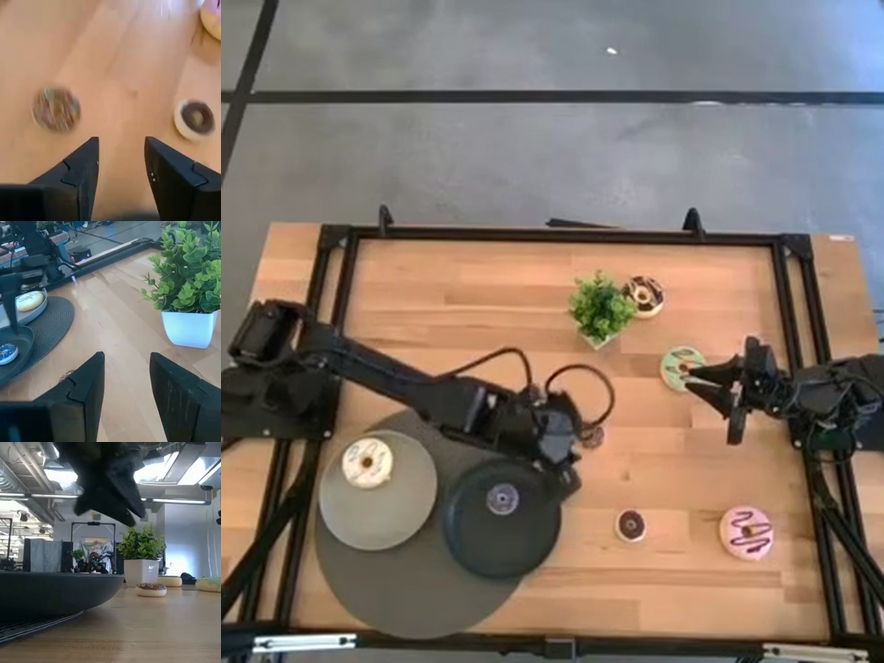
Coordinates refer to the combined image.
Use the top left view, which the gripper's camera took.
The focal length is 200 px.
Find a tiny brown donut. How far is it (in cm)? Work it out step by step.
Position in the image: (56, 110)
Opposite edges: (32, 109), (80, 109)
Size in pixels = 80 - 32 = 48 px
True size: about 5.3 cm
Depth = focal length * true size / size in pixels = 200 * 5.3 / 48 = 22.1 cm
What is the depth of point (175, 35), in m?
0.299
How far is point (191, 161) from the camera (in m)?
0.076
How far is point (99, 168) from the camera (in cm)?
7.7
